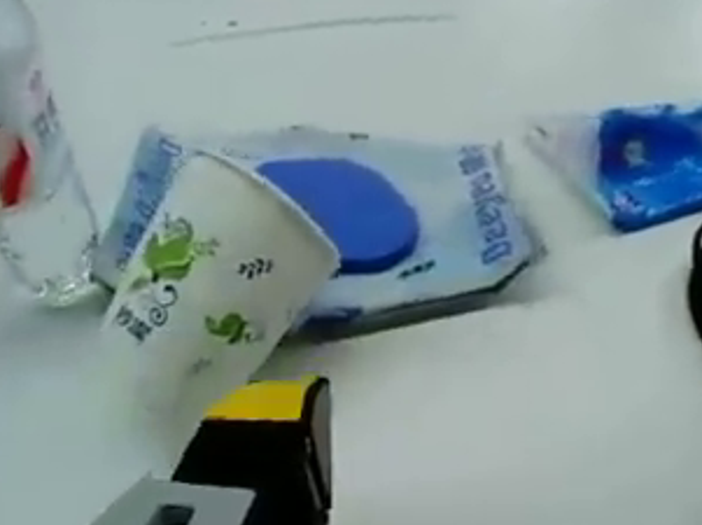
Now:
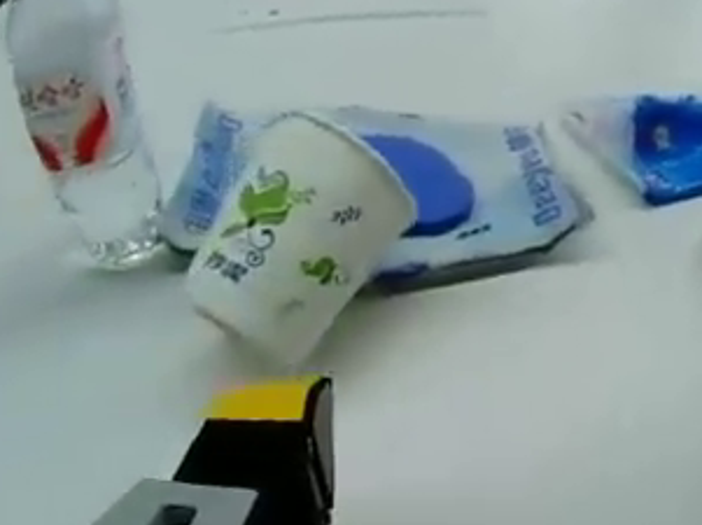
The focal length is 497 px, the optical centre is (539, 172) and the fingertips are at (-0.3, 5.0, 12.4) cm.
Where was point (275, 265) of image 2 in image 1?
[179, 323]
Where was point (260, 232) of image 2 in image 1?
[162, 287]
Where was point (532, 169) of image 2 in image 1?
[484, 197]
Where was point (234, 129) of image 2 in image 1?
[174, 154]
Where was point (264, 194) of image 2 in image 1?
[168, 245]
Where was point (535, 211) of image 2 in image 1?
[484, 246]
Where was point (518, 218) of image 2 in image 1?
[466, 254]
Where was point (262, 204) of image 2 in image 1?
[165, 256]
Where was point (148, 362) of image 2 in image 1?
[89, 402]
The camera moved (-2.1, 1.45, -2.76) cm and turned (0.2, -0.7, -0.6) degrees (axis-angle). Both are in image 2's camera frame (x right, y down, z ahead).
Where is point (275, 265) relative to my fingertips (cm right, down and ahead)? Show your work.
In image 1: (179, 323)
Lens distortion: too large to triangulate
Depth by eye ≈ 14.5 cm
Right of the camera ≈ -8.7 cm
Down from the camera ≈ 3.1 cm
From the fingertips = (right, down, depth) − fingertips = (-8.7, 3.1, 14.5) − (-0.3, 5.0, 12.4) = (-8.4, -1.9, 2.1) cm
Would closing now pinch that exact spot? no
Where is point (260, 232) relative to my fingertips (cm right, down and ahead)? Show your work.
In image 1: (162, 287)
Lens distortion: too large to triangulate
Depth by eye ≈ 14.7 cm
Right of the camera ≈ -9.4 cm
Down from the camera ≈ 2.0 cm
From the fingertips = (right, down, depth) − fingertips = (-9.4, 2.0, 14.7) − (-0.3, 5.0, 12.4) = (-9.1, -3.0, 2.3) cm
Would closing now pinch that exact spot? no
